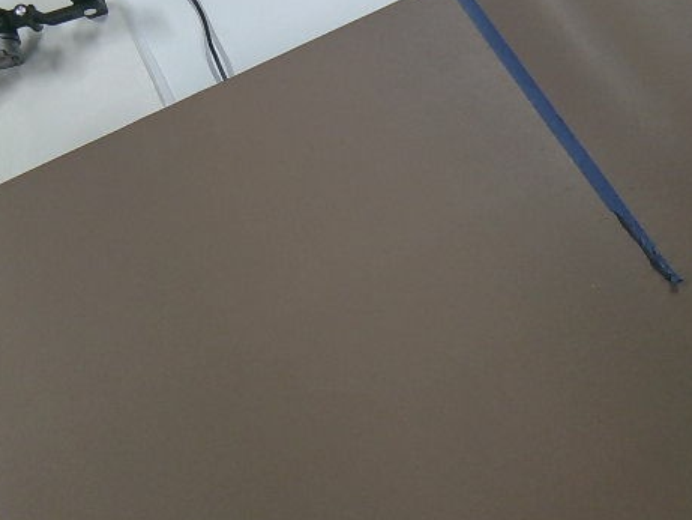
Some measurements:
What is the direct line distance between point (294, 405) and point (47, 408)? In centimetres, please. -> Approx. 14.4 cm.
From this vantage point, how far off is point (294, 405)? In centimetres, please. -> Approx. 39.6 cm.
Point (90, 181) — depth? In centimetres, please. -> Approx. 44.8 cm.
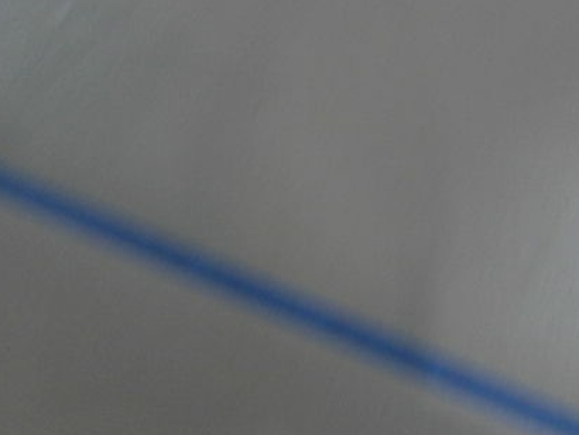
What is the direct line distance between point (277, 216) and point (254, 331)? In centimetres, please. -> Approx. 4.4 cm.
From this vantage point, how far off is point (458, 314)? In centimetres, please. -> Approx. 22.7 cm.
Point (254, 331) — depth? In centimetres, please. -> Approx. 22.6 cm.
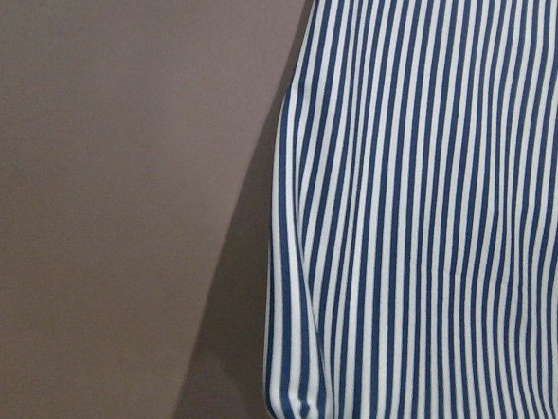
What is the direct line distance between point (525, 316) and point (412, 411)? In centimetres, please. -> Approx. 8.0 cm.
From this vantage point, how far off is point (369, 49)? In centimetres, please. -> Approx. 22.9 cm.
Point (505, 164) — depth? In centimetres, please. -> Approx. 23.8 cm.
